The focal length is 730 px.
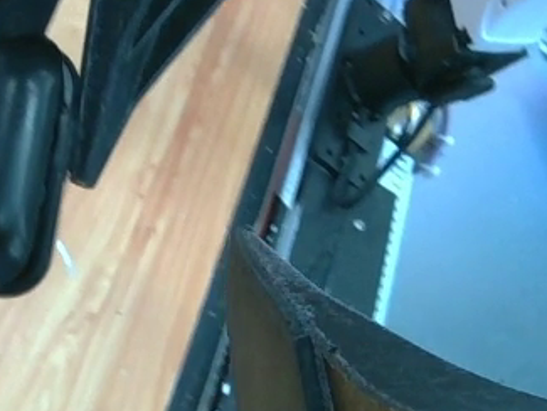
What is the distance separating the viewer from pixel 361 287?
622mm

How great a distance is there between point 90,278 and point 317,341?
38.1 centimetres

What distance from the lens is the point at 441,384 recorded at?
0.09 metres

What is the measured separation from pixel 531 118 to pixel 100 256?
1.893 feet

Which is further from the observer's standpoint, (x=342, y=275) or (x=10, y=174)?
(x=342, y=275)

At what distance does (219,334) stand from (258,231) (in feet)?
0.29

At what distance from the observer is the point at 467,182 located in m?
0.76

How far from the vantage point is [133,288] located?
0.48 m

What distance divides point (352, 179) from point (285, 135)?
0.230ft

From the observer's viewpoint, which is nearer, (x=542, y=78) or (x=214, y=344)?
(x=214, y=344)

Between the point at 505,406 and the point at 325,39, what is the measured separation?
0.61 metres

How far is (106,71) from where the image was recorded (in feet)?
0.58

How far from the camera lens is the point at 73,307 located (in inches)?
17.52

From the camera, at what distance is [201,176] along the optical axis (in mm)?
540

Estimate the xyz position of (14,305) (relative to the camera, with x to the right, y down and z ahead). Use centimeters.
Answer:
(-15.4, 6.1, 41.9)

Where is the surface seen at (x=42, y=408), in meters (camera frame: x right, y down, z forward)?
(-0.135, 0.120, 0.418)

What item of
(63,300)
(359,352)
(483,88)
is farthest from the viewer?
(483,88)

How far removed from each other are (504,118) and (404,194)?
0.21 meters

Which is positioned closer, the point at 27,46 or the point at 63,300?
the point at 27,46

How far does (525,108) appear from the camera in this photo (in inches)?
34.30

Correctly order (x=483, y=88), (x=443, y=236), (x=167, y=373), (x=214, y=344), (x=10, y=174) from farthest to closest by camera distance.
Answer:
1. (x=443, y=236)
2. (x=483, y=88)
3. (x=214, y=344)
4. (x=167, y=373)
5. (x=10, y=174)

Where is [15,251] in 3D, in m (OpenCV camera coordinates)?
(-0.060, 0.011, 0.163)

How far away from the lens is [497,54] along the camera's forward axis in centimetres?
56.5
